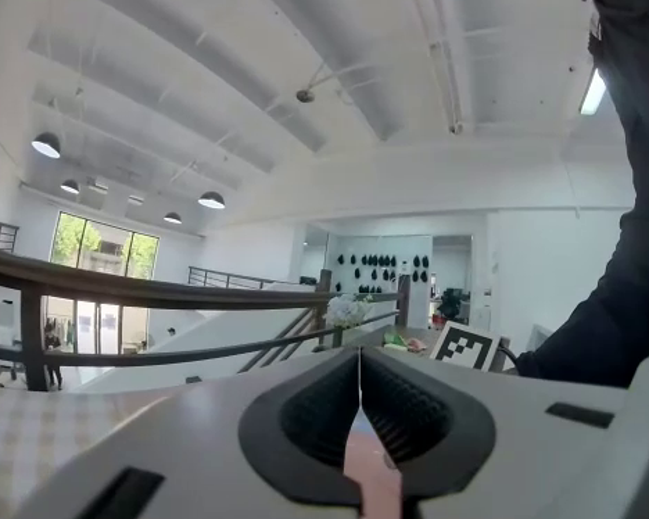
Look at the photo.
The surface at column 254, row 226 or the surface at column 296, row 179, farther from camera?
surface at column 254, row 226
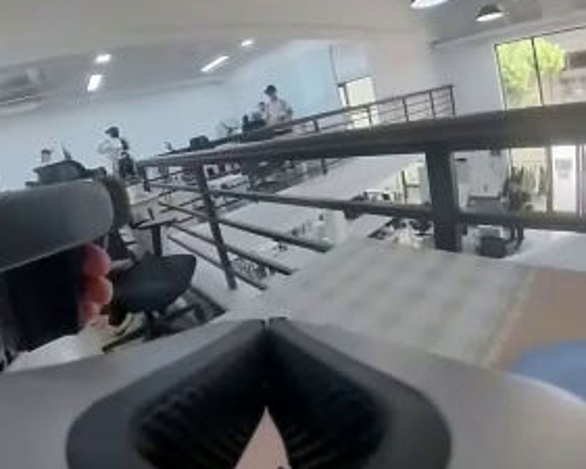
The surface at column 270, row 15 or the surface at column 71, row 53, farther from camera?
surface at column 270, row 15
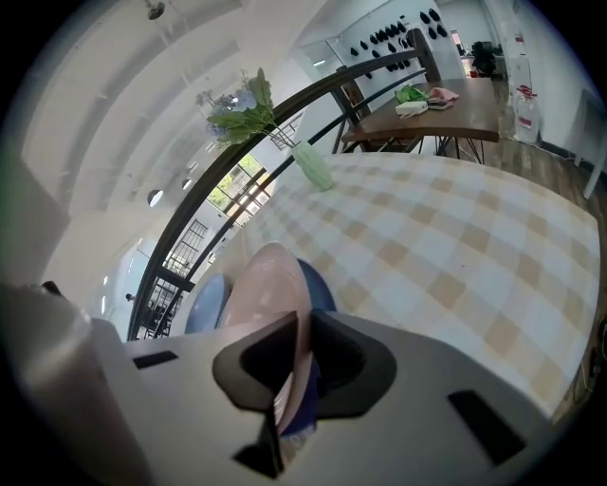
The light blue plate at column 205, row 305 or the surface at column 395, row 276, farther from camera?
light blue plate at column 205, row 305
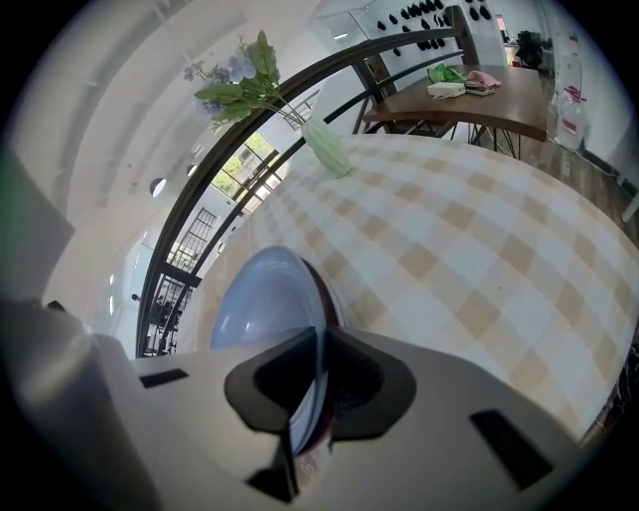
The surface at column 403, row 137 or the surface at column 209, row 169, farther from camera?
surface at column 209, row 169
